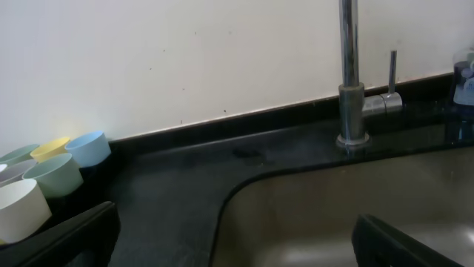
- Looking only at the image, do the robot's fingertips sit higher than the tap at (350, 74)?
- no
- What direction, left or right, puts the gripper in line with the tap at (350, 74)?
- right
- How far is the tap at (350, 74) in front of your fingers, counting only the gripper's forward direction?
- 28.6 cm
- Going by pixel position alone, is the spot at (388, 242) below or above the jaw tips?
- below
